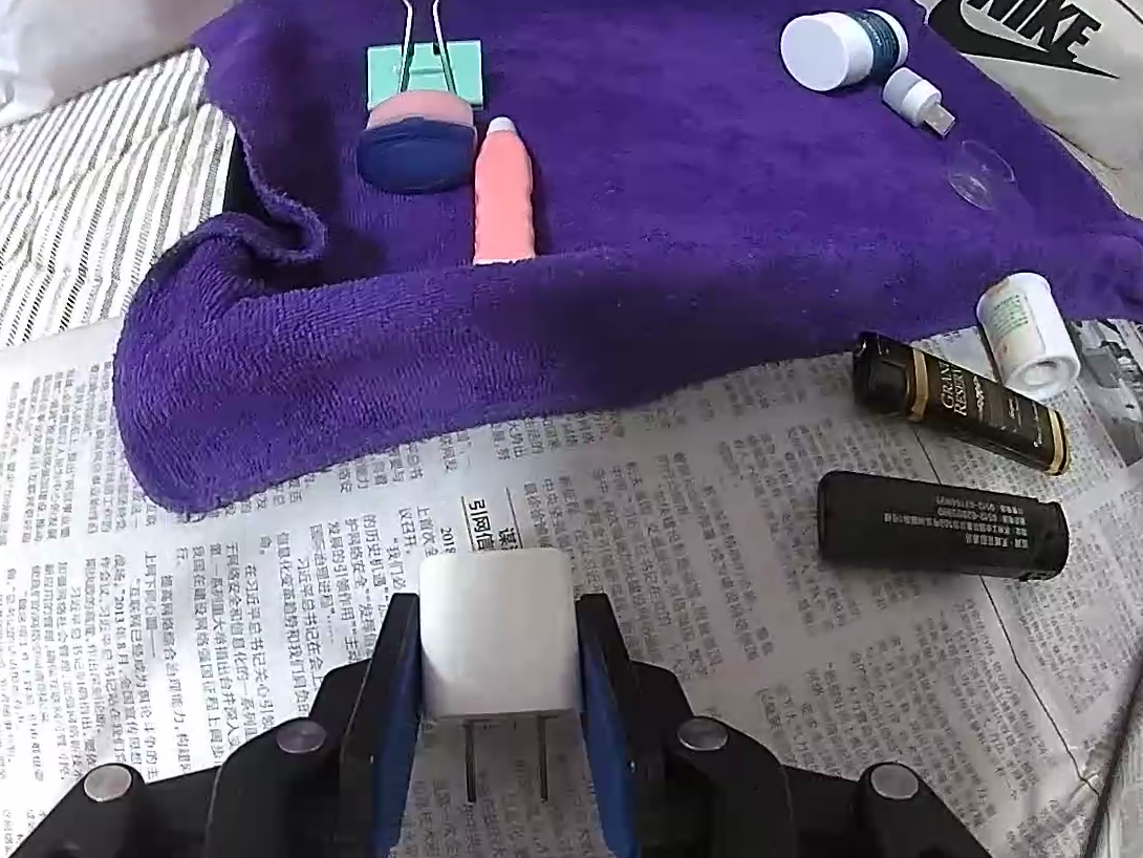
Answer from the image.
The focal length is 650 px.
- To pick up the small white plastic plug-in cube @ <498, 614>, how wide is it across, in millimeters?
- 25 millimeters, roughly.
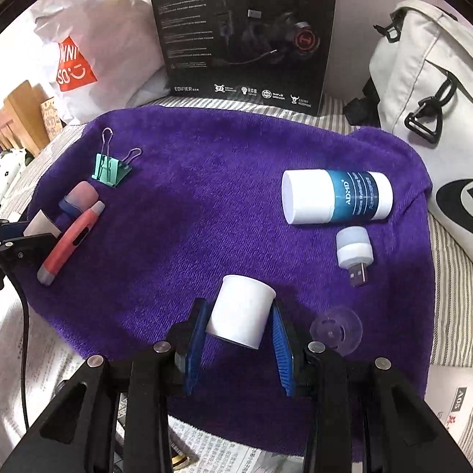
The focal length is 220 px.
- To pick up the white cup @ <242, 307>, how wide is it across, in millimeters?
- 26 millimeters, roughly.
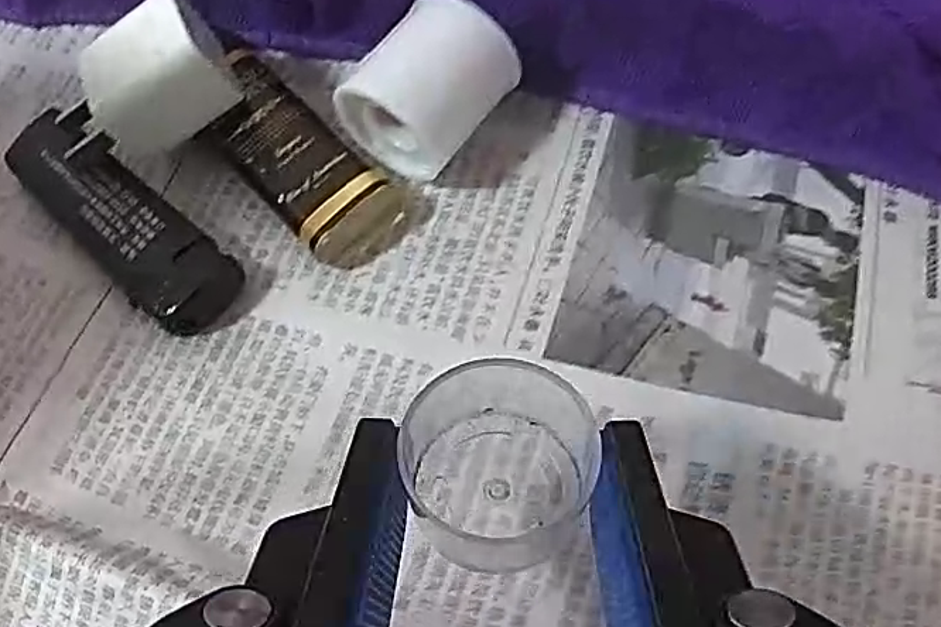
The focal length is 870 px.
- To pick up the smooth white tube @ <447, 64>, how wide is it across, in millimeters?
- 28 millimeters, roughly.
